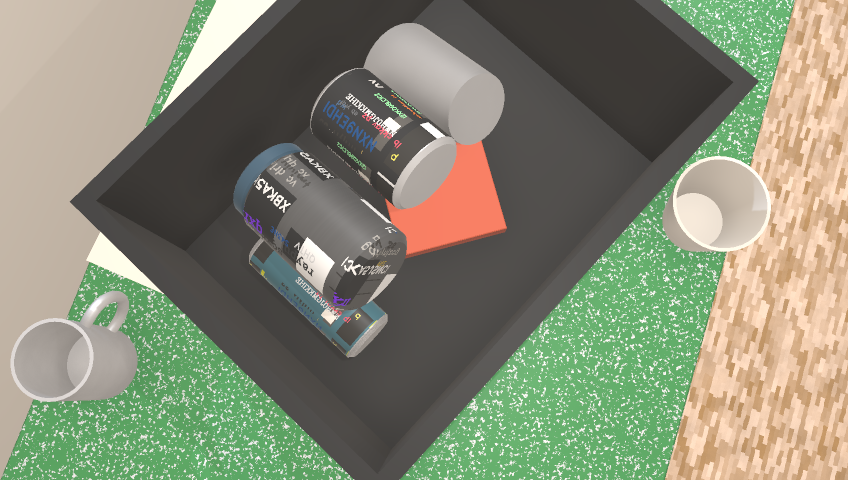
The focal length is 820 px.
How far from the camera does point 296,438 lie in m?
0.764

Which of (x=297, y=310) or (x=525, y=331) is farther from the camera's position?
(x=297, y=310)

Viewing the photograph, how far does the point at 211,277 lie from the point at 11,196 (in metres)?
0.578

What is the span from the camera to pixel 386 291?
785 mm

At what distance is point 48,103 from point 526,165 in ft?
2.540

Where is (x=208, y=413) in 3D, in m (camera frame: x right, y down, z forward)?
(-0.202, 0.162, 0.769)

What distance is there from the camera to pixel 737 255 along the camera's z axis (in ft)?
5.533

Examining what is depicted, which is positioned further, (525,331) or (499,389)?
(499,389)

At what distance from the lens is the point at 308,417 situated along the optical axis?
0.552 meters

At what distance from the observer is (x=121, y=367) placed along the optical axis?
0.737m

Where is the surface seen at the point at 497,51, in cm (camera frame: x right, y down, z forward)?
(7.4, -19.0, 82.7)

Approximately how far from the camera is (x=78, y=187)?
4.501ft

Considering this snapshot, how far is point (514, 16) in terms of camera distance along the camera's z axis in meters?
0.777

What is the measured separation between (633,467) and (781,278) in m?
1.072

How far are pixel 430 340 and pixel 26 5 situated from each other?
2.401 feet

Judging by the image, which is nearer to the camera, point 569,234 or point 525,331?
point 525,331

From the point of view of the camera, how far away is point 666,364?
2.544 ft
